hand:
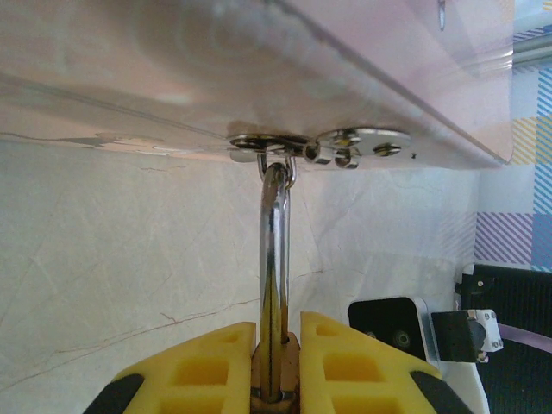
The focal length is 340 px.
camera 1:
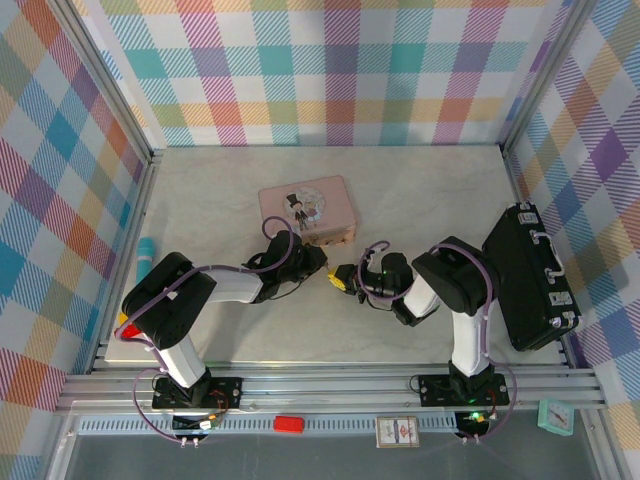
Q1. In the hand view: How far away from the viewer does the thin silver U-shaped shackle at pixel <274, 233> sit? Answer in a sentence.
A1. The distance from the camera to the thin silver U-shaped shackle at pixel <274, 233> is 73 mm.

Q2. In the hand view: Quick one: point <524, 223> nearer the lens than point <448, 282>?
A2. no

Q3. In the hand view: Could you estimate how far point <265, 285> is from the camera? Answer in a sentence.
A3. Relative to the camera, point <265, 285> sits at a depth of 74 mm.

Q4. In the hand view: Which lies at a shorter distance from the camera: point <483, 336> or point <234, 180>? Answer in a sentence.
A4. Between point <483, 336> and point <234, 180>, the one more in the foreground is point <234, 180>.

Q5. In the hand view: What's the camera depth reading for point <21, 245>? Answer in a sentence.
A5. Judging by eye, point <21, 245> is 83 mm from the camera.

